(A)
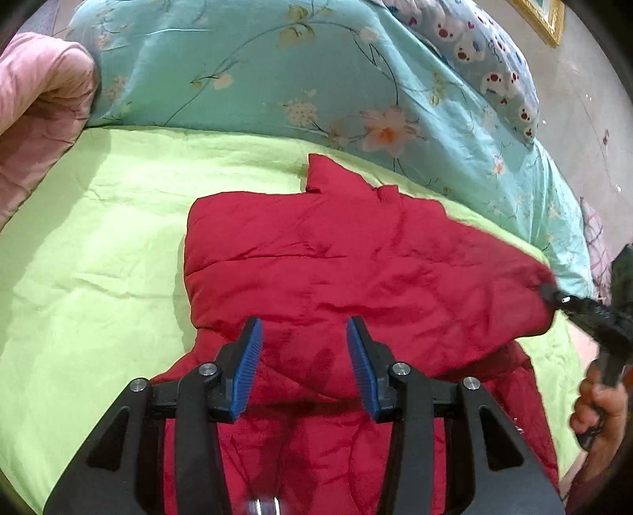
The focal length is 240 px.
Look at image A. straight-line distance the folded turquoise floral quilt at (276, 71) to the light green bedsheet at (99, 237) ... 33.7 centimeters
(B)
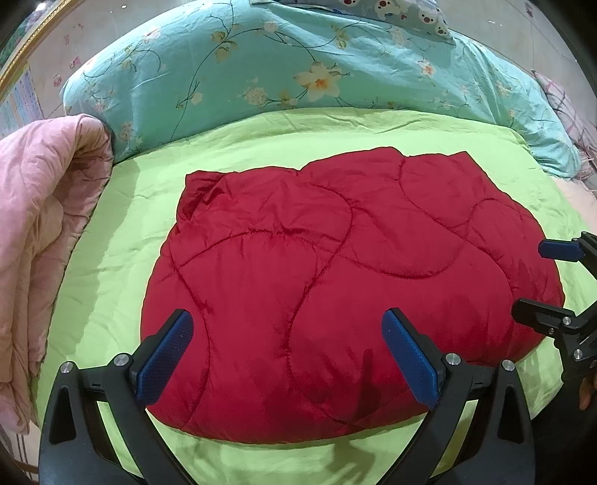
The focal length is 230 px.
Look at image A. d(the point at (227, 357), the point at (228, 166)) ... 32.7 centimeters
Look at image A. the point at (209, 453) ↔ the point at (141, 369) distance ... 17.3 centimeters
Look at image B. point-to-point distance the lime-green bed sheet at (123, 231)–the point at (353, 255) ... 41.3 centimeters
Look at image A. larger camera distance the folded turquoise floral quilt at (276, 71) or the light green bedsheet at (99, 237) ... the folded turquoise floral quilt
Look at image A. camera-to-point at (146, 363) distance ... 16.6 centimeters
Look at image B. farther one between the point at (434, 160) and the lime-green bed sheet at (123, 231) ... the lime-green bed sheet at (123, 231)
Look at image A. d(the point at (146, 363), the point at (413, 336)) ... 21.9 centimeters
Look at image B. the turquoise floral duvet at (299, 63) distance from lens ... 39.6 centimeters
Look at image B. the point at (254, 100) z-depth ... 45.9 centimeters
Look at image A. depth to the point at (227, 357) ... 8.4 centimeters
